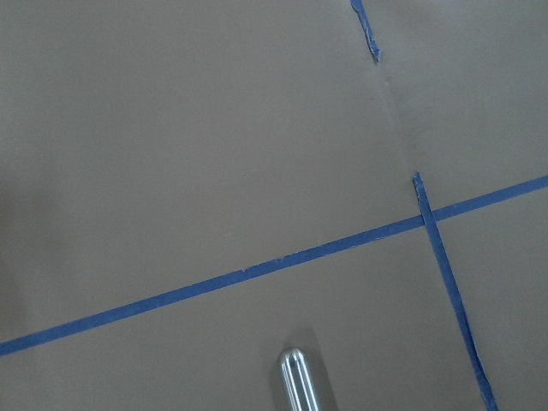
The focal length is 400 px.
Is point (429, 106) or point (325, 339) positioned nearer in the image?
point (325, 339)

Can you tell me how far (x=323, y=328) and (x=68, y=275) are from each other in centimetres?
21.3

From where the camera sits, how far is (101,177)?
335mm

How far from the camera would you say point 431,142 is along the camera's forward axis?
354 mm

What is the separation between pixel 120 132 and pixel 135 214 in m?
0.072

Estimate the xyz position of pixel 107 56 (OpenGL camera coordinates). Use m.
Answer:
(-0.146, 0.132, -0.347)

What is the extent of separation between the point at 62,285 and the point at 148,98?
17.2cm

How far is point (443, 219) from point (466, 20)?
188 mm

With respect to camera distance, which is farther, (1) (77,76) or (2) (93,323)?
(1) (77,76)

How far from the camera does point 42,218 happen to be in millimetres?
329

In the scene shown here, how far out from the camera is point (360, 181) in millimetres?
347

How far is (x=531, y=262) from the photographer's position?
1.138 feet

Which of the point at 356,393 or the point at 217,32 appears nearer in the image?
the point at 356,393

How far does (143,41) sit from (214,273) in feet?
0.696

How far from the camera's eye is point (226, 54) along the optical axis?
35.3cm

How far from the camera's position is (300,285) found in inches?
13.15

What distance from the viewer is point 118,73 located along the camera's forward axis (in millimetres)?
346

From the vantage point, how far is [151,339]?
12.72 inches

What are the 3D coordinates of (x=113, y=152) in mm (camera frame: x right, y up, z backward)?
(-137, 47, -338)

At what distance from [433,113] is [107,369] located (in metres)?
0.352

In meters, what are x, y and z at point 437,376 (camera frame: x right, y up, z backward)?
(0.137, -0.141, -0.332)
